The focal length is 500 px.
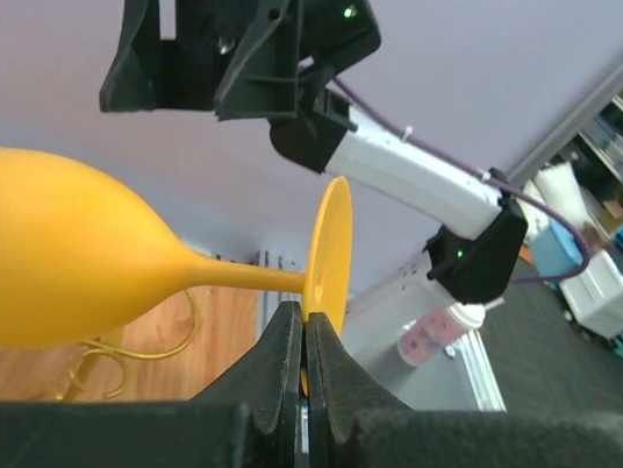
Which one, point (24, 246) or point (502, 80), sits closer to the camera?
point (24, 246)

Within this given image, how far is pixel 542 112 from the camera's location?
0.806 meters

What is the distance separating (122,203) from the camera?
17.7cm

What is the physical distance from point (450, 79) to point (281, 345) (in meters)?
0.743

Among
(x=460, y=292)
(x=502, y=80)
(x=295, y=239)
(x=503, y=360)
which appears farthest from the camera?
(x=503, y=360)

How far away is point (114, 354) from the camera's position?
25.51 inches

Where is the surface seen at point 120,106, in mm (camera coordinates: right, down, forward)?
(-119, -79, 310)

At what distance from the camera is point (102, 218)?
0.169m

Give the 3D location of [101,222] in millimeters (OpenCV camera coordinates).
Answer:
(-71, -4, 168)

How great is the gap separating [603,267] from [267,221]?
346.9 cm

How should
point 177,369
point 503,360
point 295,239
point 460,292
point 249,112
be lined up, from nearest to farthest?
point 249,112 < point 460,292 < point 177,369 < point 295,239 < point 503,360

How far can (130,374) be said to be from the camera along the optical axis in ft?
2.151

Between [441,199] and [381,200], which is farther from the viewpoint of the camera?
[381,200]

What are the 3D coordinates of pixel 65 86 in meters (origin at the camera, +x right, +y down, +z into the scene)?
(-0.375, -0.224, 0.760)

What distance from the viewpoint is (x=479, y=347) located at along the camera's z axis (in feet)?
3.849

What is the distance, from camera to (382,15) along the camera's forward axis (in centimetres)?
70.4

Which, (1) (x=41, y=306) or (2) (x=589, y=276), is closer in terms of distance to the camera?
(1) (x=41, y=306)

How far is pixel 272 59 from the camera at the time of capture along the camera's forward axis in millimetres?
332

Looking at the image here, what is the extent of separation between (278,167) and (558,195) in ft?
13.049

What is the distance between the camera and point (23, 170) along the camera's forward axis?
0.171 metres

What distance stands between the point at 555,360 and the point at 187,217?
9.734 feet

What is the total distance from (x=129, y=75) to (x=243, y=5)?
0.091 metres

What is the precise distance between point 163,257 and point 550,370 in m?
3.328
